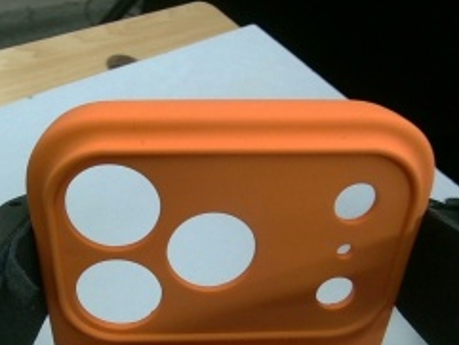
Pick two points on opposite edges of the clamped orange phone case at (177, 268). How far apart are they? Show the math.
True size ≈ 6.4 cm
Edges: (44, 268), (402, 268)
Size in pixels = 402 - 44 = 358 px
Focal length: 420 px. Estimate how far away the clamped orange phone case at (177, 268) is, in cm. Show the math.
Depth = focal length · true size / size in pixels = 420 · 6.4 / 358 = 7.5 cm
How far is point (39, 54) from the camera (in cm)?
50.2
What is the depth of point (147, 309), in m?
0.33
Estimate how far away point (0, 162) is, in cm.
37.4
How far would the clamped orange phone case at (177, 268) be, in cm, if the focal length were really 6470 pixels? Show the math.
Depth = focal length · true size / size in pixels = 6470 · 6.4 / 358 = 115.7 cm
